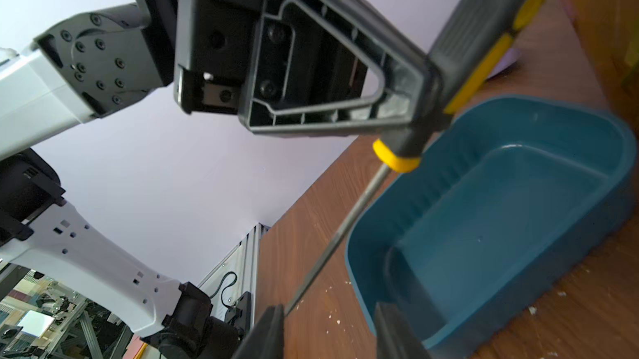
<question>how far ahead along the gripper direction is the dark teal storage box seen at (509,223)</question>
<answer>about 6.2 in</answer>
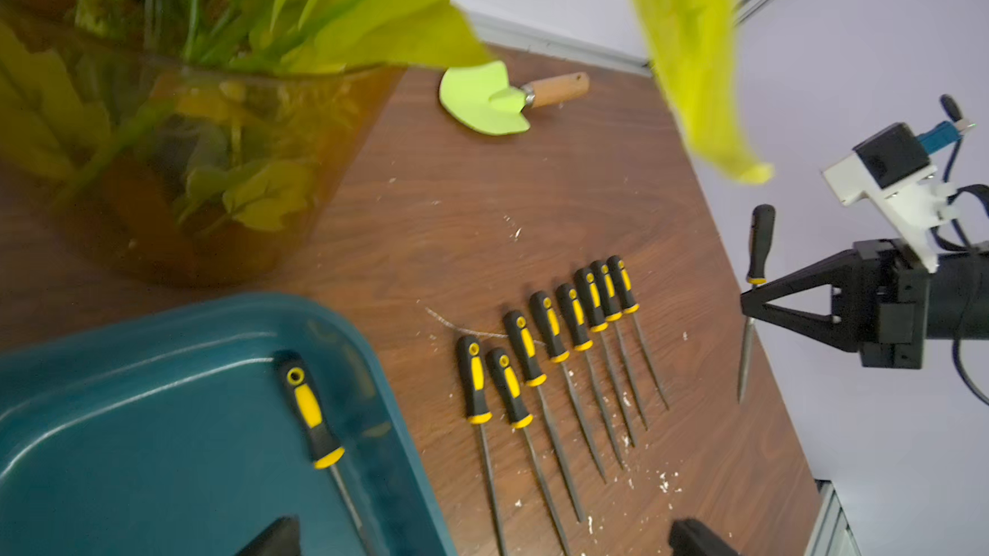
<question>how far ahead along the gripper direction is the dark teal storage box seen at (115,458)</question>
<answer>about 2.6 in</answer>
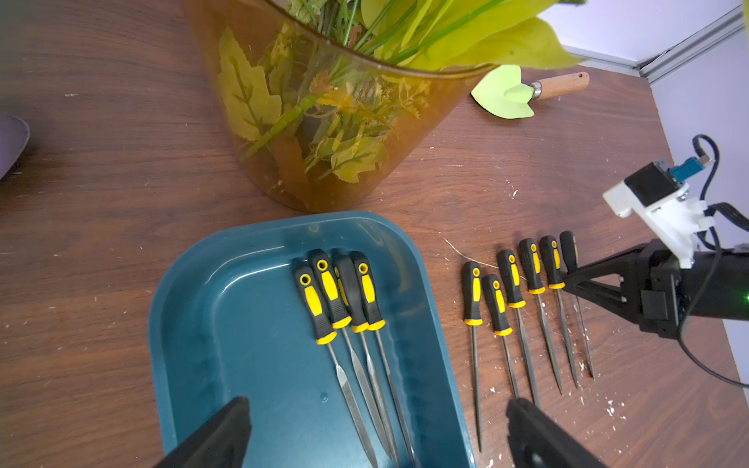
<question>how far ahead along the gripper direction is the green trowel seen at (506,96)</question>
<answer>about 13.8 in</answer>
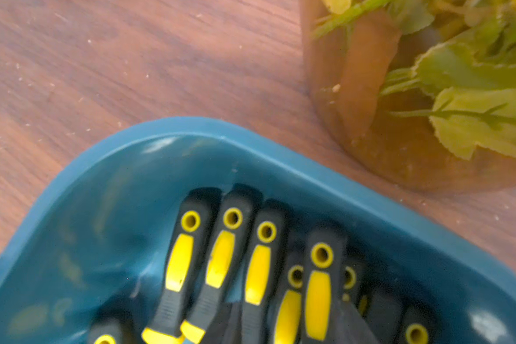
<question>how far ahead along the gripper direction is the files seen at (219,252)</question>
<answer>about 1.4 in</answer>
